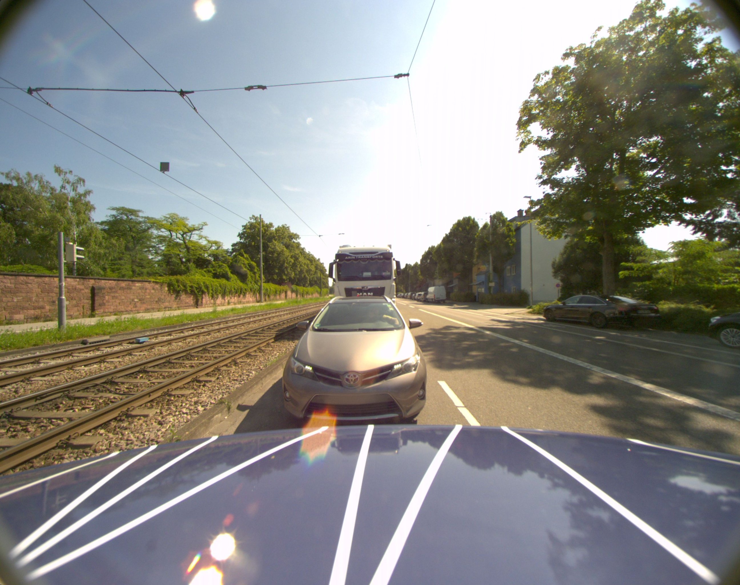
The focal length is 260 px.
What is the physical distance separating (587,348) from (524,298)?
25.7 metres

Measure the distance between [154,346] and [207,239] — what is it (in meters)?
37.5

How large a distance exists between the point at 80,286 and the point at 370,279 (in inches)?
578

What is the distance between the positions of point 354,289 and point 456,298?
3520 cm

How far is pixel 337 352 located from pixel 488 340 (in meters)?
6.86

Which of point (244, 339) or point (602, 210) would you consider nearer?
point (244, 339)

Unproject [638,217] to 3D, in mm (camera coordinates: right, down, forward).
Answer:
(14280, -4168, 13910)

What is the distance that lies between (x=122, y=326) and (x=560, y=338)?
16.2 metres

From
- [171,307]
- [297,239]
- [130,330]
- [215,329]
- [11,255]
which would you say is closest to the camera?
[130,330]

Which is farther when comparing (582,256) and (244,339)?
(582,256)

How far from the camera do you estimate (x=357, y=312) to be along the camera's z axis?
4359mm

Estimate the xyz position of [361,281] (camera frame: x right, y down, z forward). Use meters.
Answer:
(-0.40, -0.53, 10.11)

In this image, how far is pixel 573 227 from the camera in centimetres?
1460

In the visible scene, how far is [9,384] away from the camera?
14.9ft

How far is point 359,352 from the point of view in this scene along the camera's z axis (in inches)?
125

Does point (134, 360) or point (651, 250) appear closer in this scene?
point (134, 360)

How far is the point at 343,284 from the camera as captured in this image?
10125 millimetres

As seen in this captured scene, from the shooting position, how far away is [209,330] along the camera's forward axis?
12026 millimetres

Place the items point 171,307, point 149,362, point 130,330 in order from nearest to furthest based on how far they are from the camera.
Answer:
point 149,362, point 130,330, point 171,307

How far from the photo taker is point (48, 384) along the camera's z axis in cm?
499

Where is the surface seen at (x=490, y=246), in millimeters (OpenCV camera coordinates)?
(13823, -5674, 30231)

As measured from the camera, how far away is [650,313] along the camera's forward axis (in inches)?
396

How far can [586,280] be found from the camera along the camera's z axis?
62.9 ft
